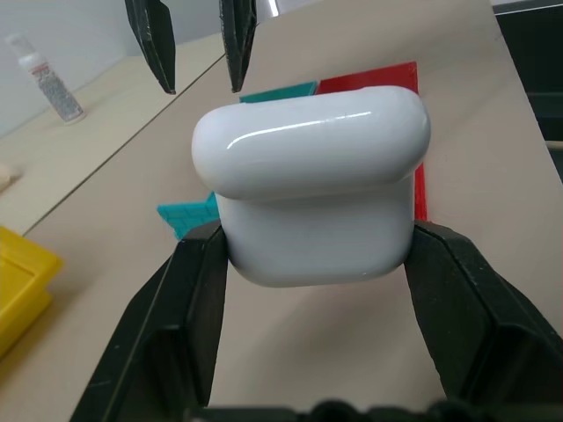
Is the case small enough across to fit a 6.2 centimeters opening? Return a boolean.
true

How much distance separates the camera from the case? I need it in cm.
7.2 centimeters

